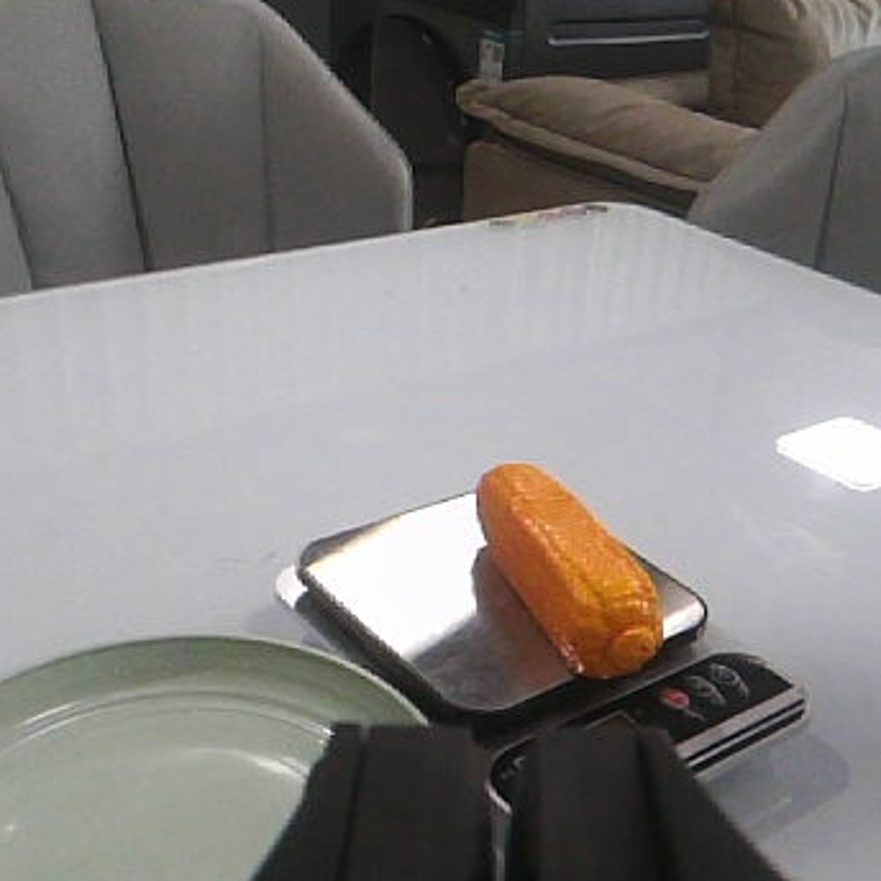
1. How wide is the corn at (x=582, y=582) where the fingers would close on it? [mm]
Approx. 43 millimeters
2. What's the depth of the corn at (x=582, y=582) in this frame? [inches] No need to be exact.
Approx. 19 inches
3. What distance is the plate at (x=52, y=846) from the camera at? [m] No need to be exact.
Approx. 0.43 meters
